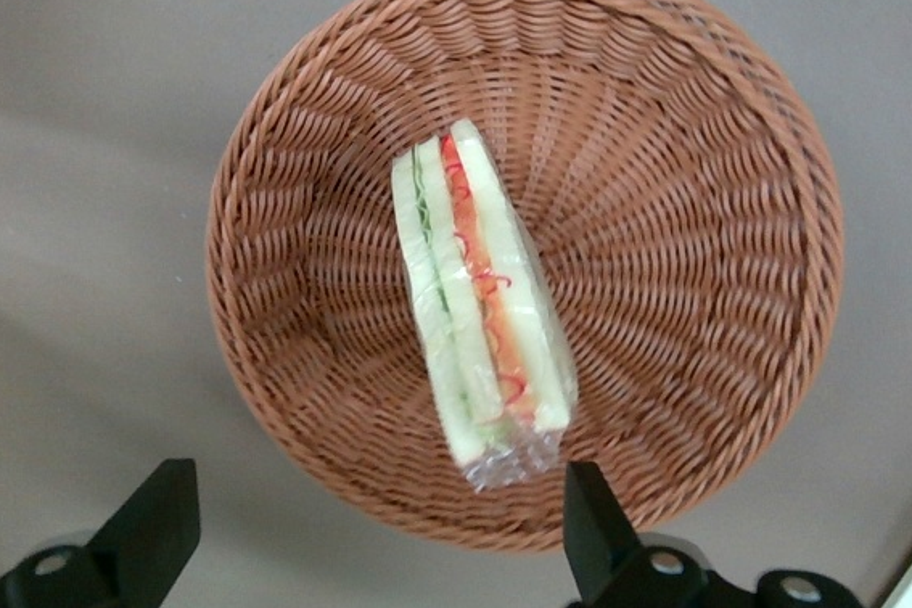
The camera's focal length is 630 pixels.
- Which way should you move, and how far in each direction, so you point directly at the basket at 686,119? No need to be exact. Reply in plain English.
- Shift it 13 centimetres to the right and 10 centimetres up.
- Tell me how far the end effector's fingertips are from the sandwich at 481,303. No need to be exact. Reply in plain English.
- 10 centimetres from the fingertips.
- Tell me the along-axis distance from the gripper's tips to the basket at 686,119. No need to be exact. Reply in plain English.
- 15 centimetres.
